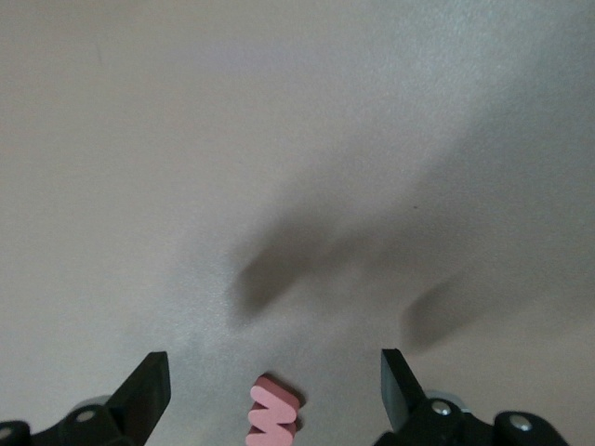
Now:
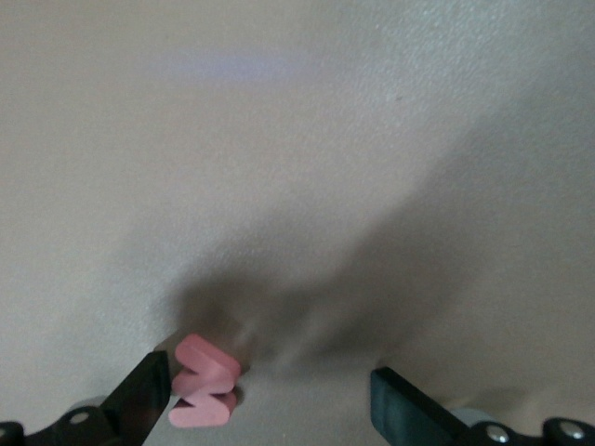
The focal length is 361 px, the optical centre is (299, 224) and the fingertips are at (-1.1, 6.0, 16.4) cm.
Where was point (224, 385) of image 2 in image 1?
[288, 417]
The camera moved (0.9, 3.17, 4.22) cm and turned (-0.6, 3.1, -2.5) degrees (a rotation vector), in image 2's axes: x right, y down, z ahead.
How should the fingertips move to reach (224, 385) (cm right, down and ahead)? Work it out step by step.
Match in image 1: (288, 417)
Lens distortion: small
Without the rotation = (288, 417) rotated by (0.6, -3.1, 2.5) degrees = (260, 412)
Shift in x = 260 - 224 = 36 px
Pixels from centre = 260 - 299 = -39 px
Depth = (focal length × move right - pixels from centre × move ahead) / shift = (361 × 0.9 - (-39) × 4.22) / 36 = (324.9 - (-164.58)) / 36 = 489.48 / 36 = 13.6 cm
Right of the camera = (x - centre x) × depth / focal length = (224 - 299) × 13.6 / 361 = -2.8 cm
Down from the camera = (y - centre y) × depth / focal length = (385 - 224) × 13.6 / 361 = 6.1 cm
From the fingertips = (right, down, depth) - fingertips = (-2.8, 6.1, 13.6) - (-1.1, 6.0, 16.4) = (-1.7, 0.1, -2.8) cm
Between the fingers? maybe
